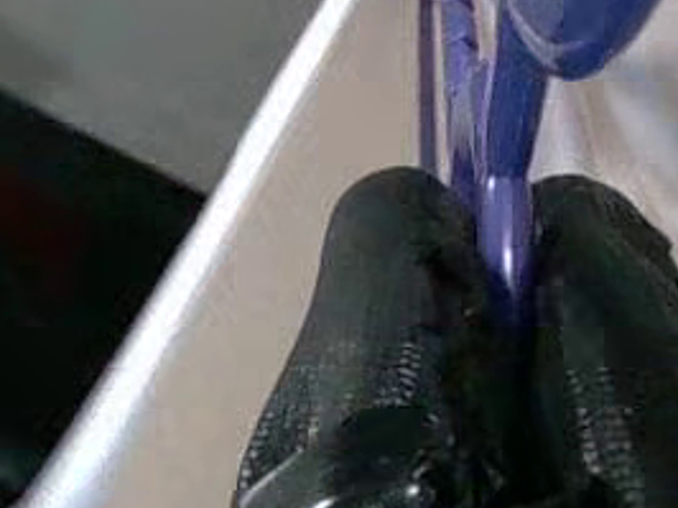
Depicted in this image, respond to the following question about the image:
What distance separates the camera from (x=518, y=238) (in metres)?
0.081

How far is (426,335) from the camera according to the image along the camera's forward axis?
2.68 inches

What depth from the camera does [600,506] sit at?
2.50 inches

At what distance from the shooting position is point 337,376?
0.220 ft

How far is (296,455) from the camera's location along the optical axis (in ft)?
0.211

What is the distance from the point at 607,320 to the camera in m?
0.072

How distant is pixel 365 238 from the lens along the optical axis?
0.077m

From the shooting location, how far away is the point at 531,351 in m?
0.076

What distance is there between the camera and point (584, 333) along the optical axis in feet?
0.236

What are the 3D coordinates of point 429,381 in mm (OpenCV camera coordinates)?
(6, 8, 65)
